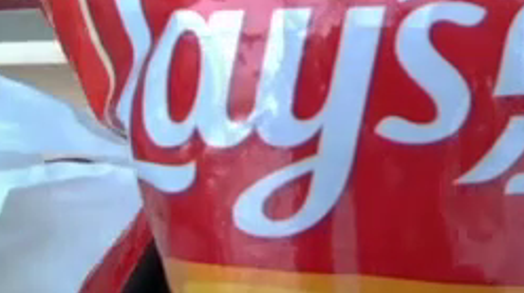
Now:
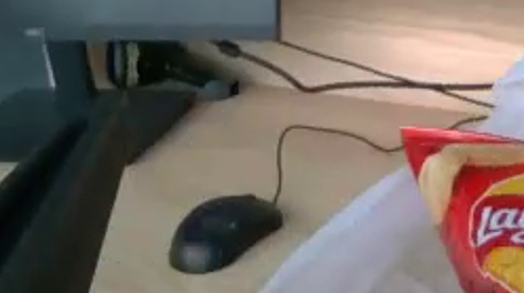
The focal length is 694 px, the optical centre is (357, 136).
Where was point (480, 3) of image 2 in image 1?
[43, 78]
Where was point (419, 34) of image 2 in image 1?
out of view
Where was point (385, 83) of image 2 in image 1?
out of view
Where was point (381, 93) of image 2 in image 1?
out of view
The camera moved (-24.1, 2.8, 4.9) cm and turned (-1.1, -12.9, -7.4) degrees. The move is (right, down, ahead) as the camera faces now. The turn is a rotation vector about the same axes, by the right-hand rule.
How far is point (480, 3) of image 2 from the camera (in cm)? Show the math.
Same point in image 1: (43, 78)
Lens distortion: small
Without the rotation = (43, 78) rotated by (1.1, 12.9, 7.4) degrees = (226, 41)
Parallax in x = 226 - 480 = -254 px
Pixels from centre = 226 - 357 = -131 px
Depth = (focal length * move right - pixels from centre * move ahead) / parallax = (694 * (-24.1) - (-131) * 4.9) / (-254) = (-16725.4 - (-641.9)) / (-254) = -16083.5 / (-254) = 63.3 cm
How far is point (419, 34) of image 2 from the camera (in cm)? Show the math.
Same point in image 1: out of view, so can't triangulate
Estimated depth ≈ 66.4 cm
